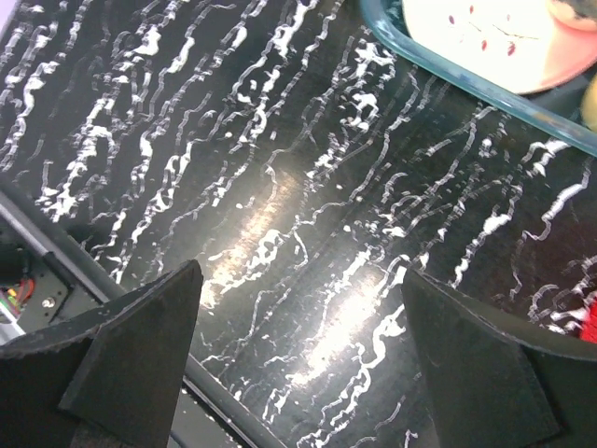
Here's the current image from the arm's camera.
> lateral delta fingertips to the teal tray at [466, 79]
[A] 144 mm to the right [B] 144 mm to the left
[A]
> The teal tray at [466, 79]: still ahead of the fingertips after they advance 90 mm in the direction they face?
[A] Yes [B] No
[A]
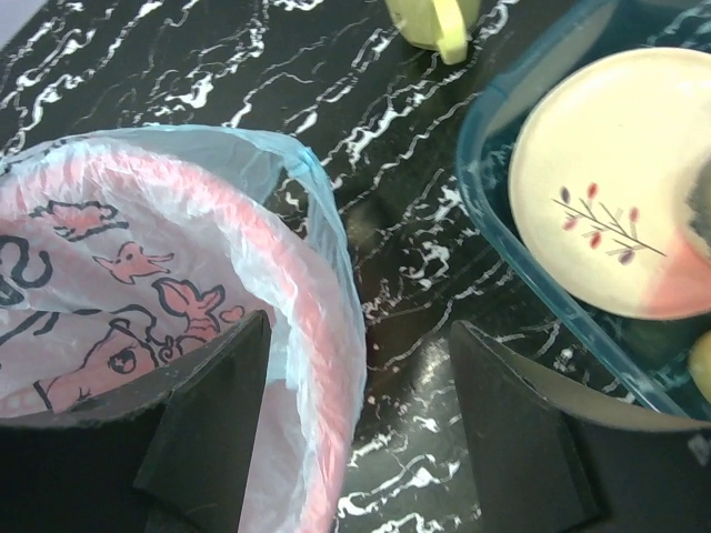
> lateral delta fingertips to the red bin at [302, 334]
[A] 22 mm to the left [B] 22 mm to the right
[A]
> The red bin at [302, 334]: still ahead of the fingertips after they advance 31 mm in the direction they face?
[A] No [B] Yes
[A]
